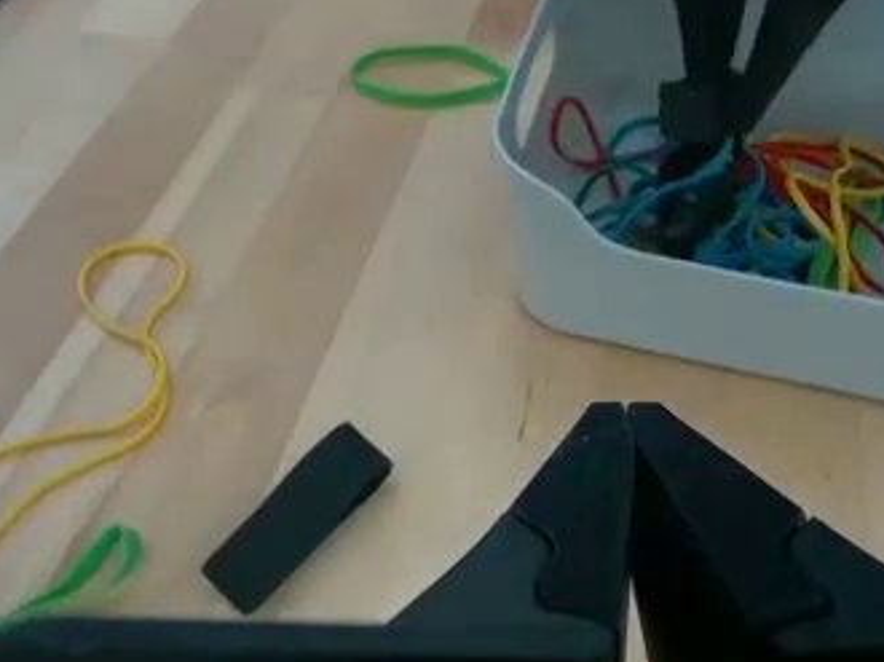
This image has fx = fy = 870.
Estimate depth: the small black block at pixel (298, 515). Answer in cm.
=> 26 cm
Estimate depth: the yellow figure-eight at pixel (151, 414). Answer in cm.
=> 29 cm
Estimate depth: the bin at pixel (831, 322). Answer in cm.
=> 27 cm
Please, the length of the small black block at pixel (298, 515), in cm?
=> 6 cm
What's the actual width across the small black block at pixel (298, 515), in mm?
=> 21 mm
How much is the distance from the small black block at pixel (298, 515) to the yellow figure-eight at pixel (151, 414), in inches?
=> 3 in
